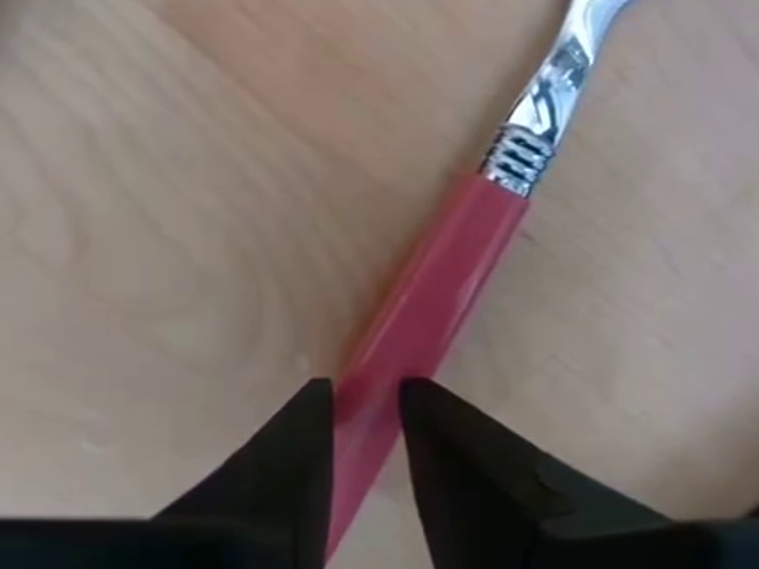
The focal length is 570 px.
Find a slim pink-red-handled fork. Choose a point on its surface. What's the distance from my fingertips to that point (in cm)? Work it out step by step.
Where the fingertips would meet: pixel (367, 397), depth ≈ 10.9 cm
Slim pink-red-handled fork: pixel (402, 349), depth ≈ 10.1 cm
Forward = object depth - fingertip depth = 10.1 - 10.9 = -0.8 cm
Right of the fingertips ≈ 0.6 cm
Down from the fingertips ≈ -1.0 cm
Total distance = √(forward² + right² + down²) = √((-0.8)² + 0.6² + (-1.0)²) = 1.4 cm
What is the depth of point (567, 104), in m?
0.090
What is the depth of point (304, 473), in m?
0.066
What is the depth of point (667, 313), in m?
0.105
